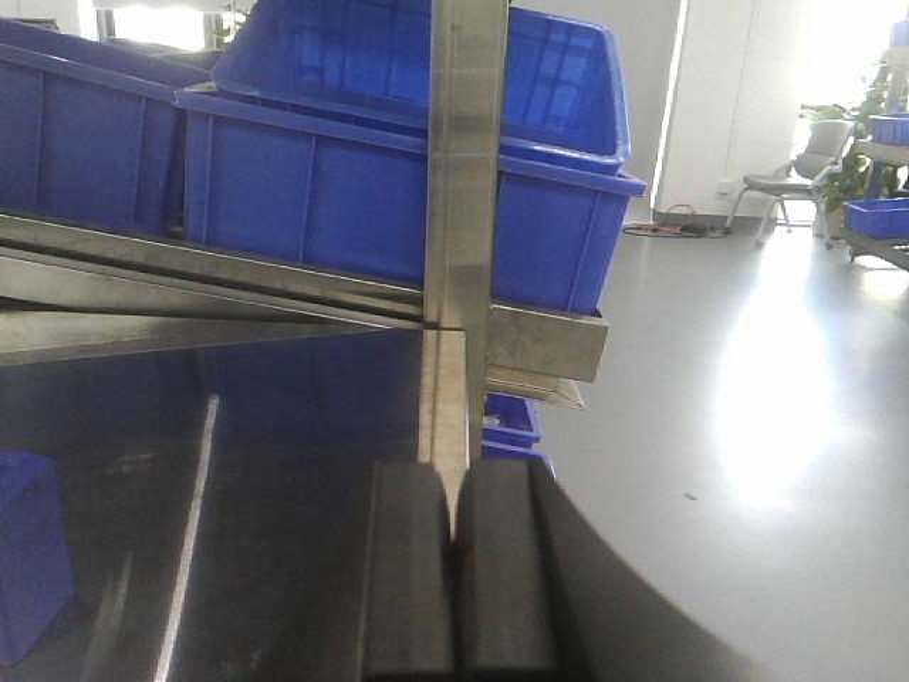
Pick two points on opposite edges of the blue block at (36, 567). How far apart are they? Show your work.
Physical size ≈ 7.8 cm
Endpoints: (36, 455), (36, 641)
Apparent size = 641 - 455 = 186 px
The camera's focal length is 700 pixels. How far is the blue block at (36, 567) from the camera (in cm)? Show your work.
Distance from the camera = focal length * physical size / apparent size = 700 * 7.8 / 186 = 29.4 cm
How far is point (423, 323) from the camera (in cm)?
70.2
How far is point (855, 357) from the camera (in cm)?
290.2
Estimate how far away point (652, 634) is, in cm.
7.3
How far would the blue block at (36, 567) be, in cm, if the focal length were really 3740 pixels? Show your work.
Distance from the camera = focal length * physical size / apparent size = 3740 * 7.8 / 186 = 156.8 cm
